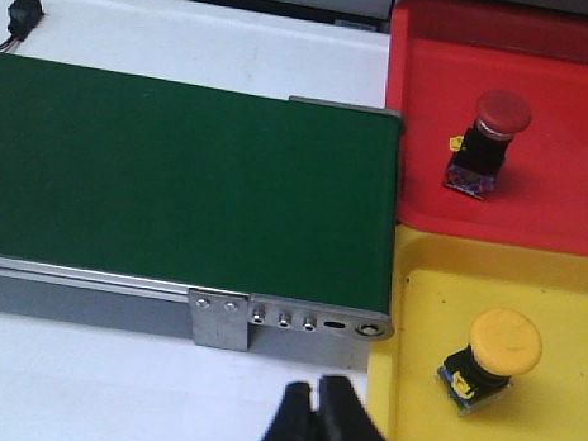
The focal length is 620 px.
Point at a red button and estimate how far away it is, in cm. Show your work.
Position in the image: (503, 110)
Opposite edges: (477, 112), (531, 112)
Size in pixels = 531 − 477 = 54 px
Real size ≈ 3.6 cm
Distance = focal length × real size / size in pixels = 620 × 3.6 / 54 = 41.3 cm
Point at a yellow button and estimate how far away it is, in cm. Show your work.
Position in the image: (507, 342)
Opposite edges: (470, 342), (540, 342)
Size in pixels = 540 − 470 = 70 px
Real size ≈ 3.6 cm
Distance = focal length × real size / size in pixels = 620 × 3.6 / 70 = 31.9 cm
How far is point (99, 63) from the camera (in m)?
0.512
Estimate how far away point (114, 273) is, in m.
0.335
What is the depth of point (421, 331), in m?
0.407
